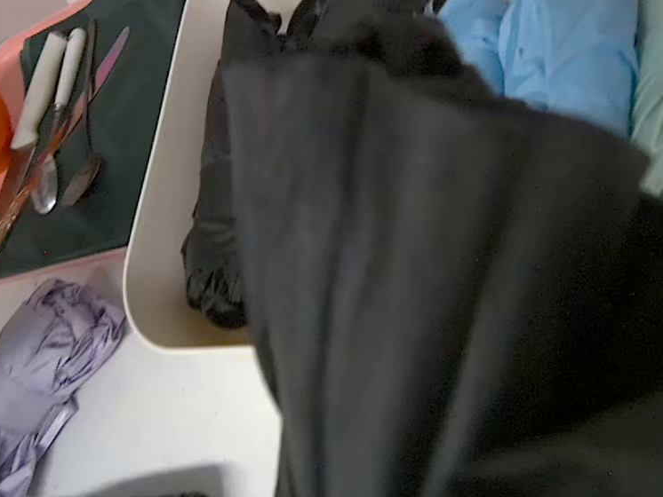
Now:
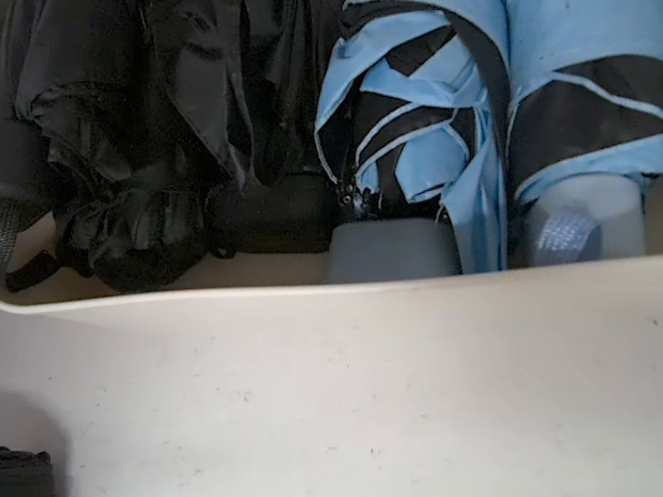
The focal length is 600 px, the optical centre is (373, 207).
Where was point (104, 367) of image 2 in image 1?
[220, 384]
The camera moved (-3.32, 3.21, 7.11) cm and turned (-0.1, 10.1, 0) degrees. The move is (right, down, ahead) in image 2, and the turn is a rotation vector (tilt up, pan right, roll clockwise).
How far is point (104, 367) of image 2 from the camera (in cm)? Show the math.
Same point in image 1: (220, 384)
Lens distortion: small, but non-square pixels can throw off triangulation
Depth: about 27.4 cm
